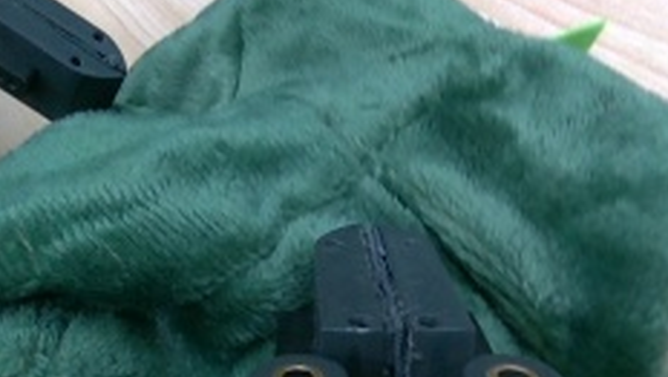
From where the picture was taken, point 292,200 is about 122 mm away.
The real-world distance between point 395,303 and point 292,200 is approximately 42 mm.
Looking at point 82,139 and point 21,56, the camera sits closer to point 82,139.
